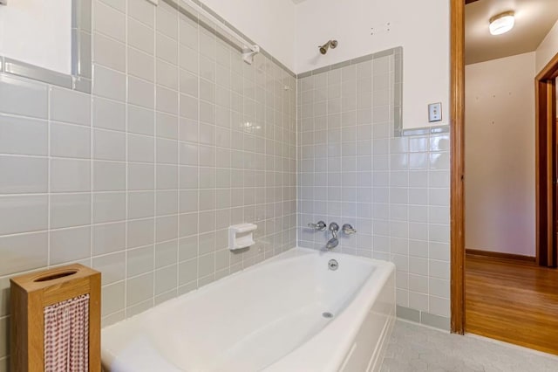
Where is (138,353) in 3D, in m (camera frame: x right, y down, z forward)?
(-0.45, 0.54, 0.82)

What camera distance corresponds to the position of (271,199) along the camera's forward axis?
74.9 inches

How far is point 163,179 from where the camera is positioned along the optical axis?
116 centimetres

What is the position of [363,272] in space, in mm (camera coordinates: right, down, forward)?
(600, 612, 1822)

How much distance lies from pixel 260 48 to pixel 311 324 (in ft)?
6.20

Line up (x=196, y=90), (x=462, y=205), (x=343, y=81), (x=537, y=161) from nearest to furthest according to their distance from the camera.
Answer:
(x=196, y=90) → (x=462, y=205) → (x=343, y=81) → (x=537, y=161)

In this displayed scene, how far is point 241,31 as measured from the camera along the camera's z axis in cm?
163

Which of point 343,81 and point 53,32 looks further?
point 343,81

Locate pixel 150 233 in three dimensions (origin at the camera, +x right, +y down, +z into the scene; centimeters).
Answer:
(-56, 21, 111)

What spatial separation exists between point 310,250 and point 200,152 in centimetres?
127

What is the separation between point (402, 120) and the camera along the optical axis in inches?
69.9

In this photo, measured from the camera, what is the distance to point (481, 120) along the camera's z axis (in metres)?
3.24

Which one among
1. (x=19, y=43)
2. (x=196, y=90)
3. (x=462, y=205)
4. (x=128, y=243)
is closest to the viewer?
(x=19, y=43)

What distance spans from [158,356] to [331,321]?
0.62 metres

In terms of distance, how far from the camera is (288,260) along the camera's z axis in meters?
1.85

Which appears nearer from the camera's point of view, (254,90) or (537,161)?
(254,90)

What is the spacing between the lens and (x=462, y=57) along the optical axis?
1598 mm

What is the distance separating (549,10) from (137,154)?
3.55 meters

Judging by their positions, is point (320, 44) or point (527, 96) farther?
point (527, 96)

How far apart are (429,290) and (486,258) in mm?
2114

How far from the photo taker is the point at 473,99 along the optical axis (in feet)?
10.8

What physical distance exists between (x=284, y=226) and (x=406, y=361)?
112 cm

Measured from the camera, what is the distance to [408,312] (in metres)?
1.77
